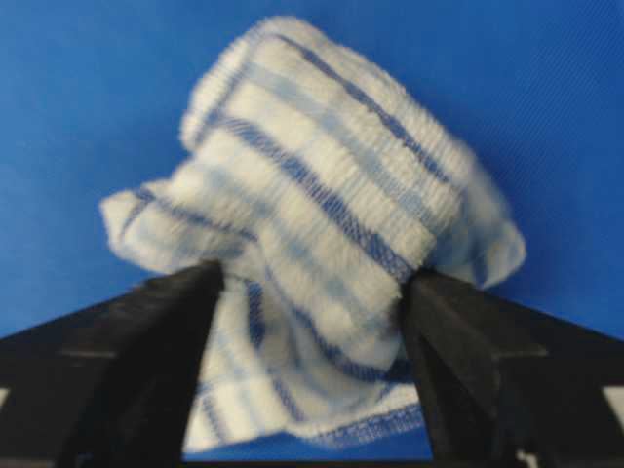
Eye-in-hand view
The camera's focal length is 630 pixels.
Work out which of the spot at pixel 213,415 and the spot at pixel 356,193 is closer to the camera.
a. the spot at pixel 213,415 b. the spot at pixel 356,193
b
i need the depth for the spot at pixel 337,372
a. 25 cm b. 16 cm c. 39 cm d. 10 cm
b
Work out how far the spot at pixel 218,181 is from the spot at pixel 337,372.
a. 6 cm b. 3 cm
a
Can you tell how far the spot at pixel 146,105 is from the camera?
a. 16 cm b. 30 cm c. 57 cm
a
